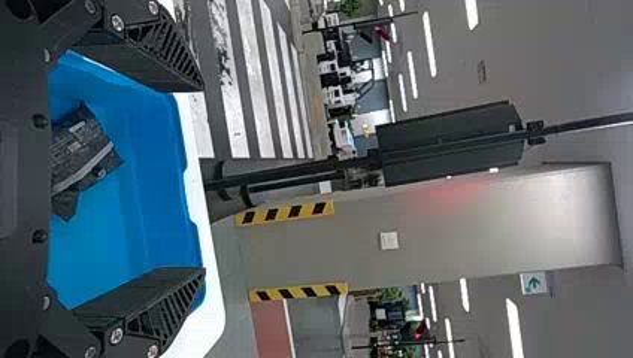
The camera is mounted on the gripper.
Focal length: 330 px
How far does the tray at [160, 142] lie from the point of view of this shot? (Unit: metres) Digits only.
0.48
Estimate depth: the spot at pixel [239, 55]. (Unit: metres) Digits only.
3.23
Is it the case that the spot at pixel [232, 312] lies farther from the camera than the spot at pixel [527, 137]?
Yes.
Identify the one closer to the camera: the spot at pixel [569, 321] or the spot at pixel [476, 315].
spot at pixel [569, 321]
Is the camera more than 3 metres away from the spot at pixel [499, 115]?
No.
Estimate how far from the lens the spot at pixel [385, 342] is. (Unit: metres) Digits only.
7.36
